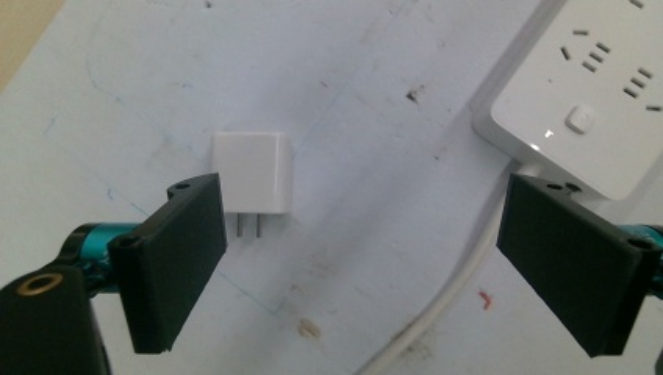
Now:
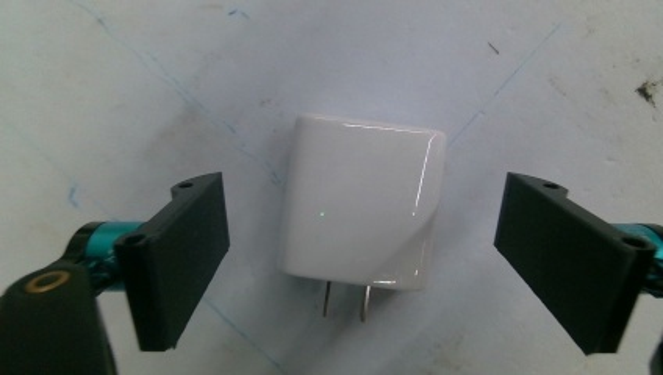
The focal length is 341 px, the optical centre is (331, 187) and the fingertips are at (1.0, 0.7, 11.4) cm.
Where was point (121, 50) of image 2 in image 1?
[129, 113]
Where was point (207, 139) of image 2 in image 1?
[176, 154]
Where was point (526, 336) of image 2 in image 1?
[362, 245]
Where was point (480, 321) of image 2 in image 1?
[335, 238]
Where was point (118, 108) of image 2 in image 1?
[129, 143]
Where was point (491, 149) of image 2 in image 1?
[328, 139]
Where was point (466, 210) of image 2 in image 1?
[318, 174]
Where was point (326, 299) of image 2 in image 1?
[238, 224]
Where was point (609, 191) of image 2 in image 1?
[399, 154]
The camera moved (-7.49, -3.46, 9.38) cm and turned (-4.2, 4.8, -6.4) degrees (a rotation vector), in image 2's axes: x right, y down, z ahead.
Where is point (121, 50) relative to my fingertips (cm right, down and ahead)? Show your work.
Same point in image 1: (129, 113)
Lens distortion: small
With the camera's turn undone = (129, 113) rotated by (4.2, -4.8, 6.4) degrees = (95, 56)
Disparity in x = 95 - 121 = -26 px
Pixels from centre = 95 - 331 = -236 px
Depth = (focal length · move right - pixels from centre · move ahead) / disparity = (341 · (-7.49) - (-236) · 9.38) / (-26) = (-2554.09 - (-2213.68)) / (-26) = -340.41 / (-26) = 13.1 cm
Right of the camera = (x - centre x) · depth / focal length = (121 - 331) · 13.1 / 341 = -8.1 cm
Down from the camera = (y - centre y) · depth / focal length = (50 - 187) · 13.1 / 341 = -5.3 cm
Offset = (right, down, depth) - fingertips = (-8.1, -5.3, 13.1) - (1.0, 0.7, 11.4) = (-9.1, -6.0, 1.7) cm
Between the fingers? no
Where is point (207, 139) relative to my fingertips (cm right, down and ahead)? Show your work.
Same point in image 1: (176, 154)
Lens distortion: small
With the camera's turn undone = (176, 154) rotated by (4.2, -4.8, 6.4) degrees = (144, 107)
Disparity in x = 144 - 207 = -63 px
Pixels from centre = 144 - 331 = -187 px
Depth = (focal length · move right - pixels from centre · move ahead) / disparity = (341 · (-7.49) - (-187) · 9.38) / (-63) = (-2554.09 - (-1754.06)) / (-63) = -800.03 / (-63) = 12.7 cm
Right of the camera = (x - centre x) · depth / focal length = (207 - 331) · 12.7 / 341 = -4.6 cm
Down from the camera = (y - centre y) · depth / focal length = (139 - 187) · 12.7 / 341 = -1.8 cm
Offset = (right, down, depth) - fingertips = (-4.6, -1.8, 12.7) - (1.0, 0.7, 11.4) = (-5.6, -2.5, 1.3) cm
Between the fingers? no
